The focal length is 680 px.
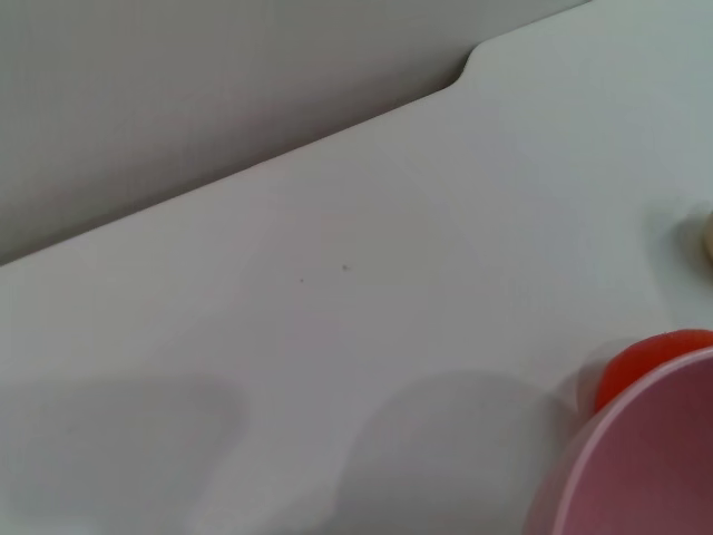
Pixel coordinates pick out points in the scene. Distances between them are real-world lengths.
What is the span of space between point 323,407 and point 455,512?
70 mm

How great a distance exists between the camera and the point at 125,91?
0.314 meters

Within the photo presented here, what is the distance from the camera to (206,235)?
0.343m

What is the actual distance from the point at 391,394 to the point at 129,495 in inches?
4.64

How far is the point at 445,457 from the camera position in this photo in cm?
29.9

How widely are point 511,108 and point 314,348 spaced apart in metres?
0.228

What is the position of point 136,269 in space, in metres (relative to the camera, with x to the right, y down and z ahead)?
(-0.101, -0.001, 0.324)

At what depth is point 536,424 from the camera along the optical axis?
317 mm

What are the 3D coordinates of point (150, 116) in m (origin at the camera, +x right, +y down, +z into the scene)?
(-0.097, -0.076, 0.335)

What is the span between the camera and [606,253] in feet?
1.274

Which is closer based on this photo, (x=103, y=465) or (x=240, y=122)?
(x=103, y=465)

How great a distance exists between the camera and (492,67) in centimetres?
46.8

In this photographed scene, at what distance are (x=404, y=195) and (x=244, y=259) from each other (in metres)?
0.102

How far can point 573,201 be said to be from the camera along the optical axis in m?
0.407

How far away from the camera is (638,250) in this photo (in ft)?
1.294

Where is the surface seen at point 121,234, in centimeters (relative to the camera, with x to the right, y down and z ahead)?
(-11.1, -1.8, 33.4)

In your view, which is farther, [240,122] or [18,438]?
[240,122]

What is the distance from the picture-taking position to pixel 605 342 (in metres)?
0.352

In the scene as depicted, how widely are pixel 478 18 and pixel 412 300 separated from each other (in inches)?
8.66

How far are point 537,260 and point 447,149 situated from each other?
8.9 cm
